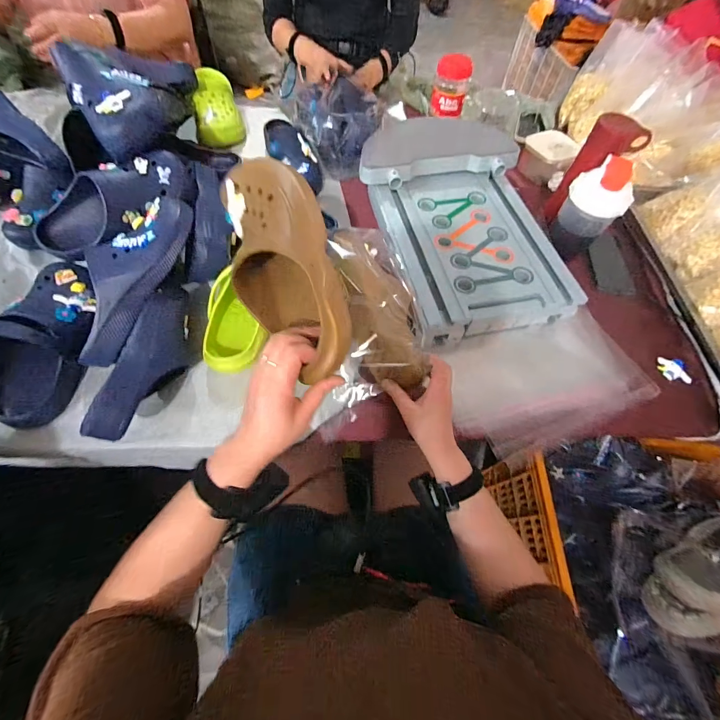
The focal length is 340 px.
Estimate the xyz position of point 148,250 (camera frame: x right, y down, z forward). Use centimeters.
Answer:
(-31.7, -16.4, 50.4)

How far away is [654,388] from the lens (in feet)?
1.813

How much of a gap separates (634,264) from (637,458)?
407 mm

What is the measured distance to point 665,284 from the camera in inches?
26.12

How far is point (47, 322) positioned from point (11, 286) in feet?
0.831

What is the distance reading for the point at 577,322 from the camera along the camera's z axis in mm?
611

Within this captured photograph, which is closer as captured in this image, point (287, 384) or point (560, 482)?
point (287, 384)

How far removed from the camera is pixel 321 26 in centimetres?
102.8

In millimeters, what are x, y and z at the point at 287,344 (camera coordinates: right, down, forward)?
(-66, -14, 308)

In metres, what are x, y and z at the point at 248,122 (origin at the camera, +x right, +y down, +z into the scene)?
(-0.312, -0.666, 0.940)

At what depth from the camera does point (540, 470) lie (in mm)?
786

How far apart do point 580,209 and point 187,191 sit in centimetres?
70.5

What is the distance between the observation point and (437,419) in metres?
0.456

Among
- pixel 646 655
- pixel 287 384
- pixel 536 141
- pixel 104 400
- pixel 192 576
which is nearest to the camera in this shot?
pixel 287 384

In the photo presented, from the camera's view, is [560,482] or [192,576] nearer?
[192,576]

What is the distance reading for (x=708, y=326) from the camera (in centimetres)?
58.6

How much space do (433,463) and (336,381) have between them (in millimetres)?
193

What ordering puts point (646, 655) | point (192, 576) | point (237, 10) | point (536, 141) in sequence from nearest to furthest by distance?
point (192, 576) < point (646, 655) < point (536, 141) < point (237, 10)

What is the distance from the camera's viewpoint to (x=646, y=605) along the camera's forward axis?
585mm

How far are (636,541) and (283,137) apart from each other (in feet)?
3.557

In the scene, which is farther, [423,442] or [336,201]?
[336,201]

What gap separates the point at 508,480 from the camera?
97.3 centimetres

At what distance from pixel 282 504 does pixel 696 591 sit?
685 mm
